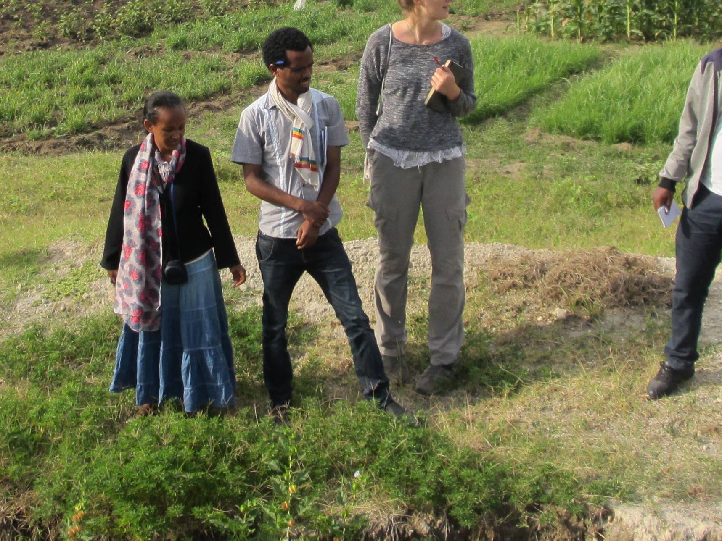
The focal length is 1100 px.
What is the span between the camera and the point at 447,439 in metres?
4.80

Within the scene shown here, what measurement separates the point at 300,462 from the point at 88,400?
1282 mm

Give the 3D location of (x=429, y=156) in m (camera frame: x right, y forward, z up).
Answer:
(0.31, 5.08, 0.53)

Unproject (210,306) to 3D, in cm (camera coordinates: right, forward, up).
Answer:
(-68, 491, -16)

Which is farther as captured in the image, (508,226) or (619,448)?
(508,226)

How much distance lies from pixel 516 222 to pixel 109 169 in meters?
3.74

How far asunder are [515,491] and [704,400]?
1.35 m

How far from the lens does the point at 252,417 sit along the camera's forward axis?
5170mm

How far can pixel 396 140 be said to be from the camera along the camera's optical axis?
5108mm

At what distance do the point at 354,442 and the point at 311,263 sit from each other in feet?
2.61

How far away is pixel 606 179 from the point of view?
905 cm

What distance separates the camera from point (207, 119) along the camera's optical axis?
11221 mm

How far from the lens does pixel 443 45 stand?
16.5ft

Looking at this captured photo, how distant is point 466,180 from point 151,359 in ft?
12.6

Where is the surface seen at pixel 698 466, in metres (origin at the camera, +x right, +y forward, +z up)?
(1.39, 4.79, -0.80)

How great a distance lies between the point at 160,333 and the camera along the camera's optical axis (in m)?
5.00

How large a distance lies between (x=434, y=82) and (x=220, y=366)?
1610 mm

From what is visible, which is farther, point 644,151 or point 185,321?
point 644,151

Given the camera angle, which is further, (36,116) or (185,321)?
(36,116)

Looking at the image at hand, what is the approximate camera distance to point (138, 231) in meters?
4.68

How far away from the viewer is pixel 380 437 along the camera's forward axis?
470 cm

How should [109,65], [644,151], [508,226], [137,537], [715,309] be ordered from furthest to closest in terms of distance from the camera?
[109,65] → [644,151] → [508,226] → [715,309] → [137,537]

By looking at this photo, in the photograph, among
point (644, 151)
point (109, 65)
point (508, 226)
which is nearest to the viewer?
point (508, 226)
